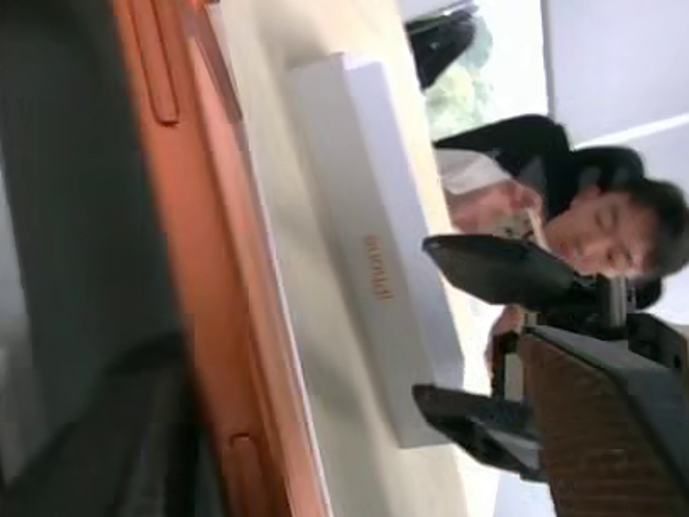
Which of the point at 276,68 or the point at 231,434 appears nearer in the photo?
the point at 231,434

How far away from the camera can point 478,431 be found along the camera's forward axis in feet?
0.733

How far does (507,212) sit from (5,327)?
90.8 centimetres

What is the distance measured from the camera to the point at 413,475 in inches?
13.43

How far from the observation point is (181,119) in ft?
0.260

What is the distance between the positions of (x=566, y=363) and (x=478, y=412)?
0.142 m

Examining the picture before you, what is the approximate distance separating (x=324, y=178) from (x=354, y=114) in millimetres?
32

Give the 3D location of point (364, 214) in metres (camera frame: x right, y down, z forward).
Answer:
(0.009, -0.020, 0.314)

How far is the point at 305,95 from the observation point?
0.314 m

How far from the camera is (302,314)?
251mm

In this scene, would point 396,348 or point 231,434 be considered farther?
point 396,348

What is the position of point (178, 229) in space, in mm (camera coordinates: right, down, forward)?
(-19, -3, 77)

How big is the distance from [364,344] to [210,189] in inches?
9.53

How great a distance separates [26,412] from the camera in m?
0.085

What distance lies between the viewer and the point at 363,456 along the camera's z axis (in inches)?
10.79

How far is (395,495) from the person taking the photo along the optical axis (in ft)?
0.989

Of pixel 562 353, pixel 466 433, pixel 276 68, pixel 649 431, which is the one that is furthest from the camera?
pixel 276 68

